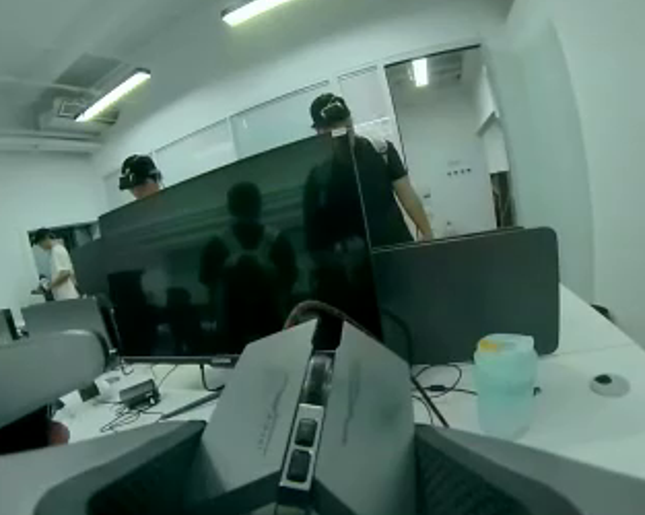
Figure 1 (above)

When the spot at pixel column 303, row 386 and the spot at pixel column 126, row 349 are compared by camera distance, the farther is the spot at pixel column 126, row 349.
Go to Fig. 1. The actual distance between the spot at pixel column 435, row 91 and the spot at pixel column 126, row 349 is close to 3157 millimeters.
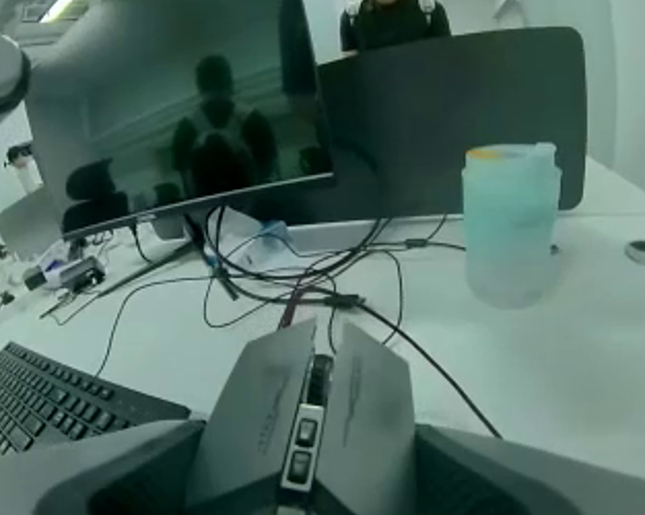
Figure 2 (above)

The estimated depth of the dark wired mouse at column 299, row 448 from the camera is 86 millimeters.
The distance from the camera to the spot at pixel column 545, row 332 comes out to 224 millimeters.
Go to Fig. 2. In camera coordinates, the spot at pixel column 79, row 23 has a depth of 353 millimeters.
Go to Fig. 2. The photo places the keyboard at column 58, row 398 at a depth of 230 millimeters.
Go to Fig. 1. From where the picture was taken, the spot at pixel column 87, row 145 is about 3691 millimeters away.
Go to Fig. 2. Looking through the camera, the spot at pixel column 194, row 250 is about 560 millimeters away.
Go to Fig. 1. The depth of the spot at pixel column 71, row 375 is 100 millimeters.
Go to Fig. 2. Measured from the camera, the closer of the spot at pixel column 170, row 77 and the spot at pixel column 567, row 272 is the spot at pixel column 567, row 272.
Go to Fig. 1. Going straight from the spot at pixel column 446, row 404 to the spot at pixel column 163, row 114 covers 4181 millimeters.
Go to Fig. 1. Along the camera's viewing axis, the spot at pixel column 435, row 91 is 2720 millimeters out.
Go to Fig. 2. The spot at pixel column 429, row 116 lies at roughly 380 millimeters from the camera.
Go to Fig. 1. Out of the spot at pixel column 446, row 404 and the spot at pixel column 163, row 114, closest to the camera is the spot at pixel column 446, row 404.
